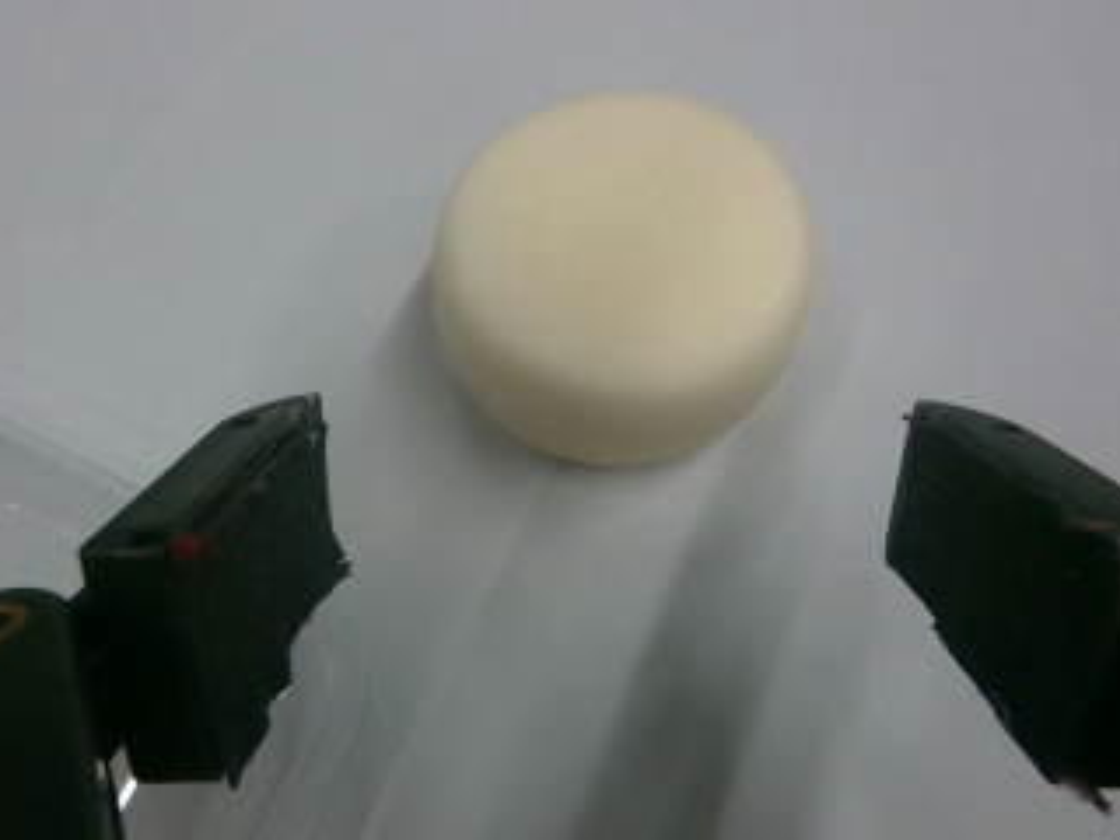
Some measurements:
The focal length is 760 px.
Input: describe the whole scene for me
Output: a round, cream-colored object with smooth rounded edges sits on a plain light gray surface. two dark gripper jaws with ragged edges reach in from the left and right. part of something clear and see-through is visible at the lower left, and soft shadows fall across the surface.
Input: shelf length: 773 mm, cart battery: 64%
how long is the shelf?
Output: the shelf is 773 mm long.
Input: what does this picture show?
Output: a smooth, round, cream-colored object on a light gray surface, with the dark open jaws of a gripper in front of it.
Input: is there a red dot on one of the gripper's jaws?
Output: yes, on the left one
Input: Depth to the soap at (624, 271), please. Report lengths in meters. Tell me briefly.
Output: 0.121 metres from the camera.
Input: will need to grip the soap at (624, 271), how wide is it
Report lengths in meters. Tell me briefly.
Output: 0.061 metres or so.
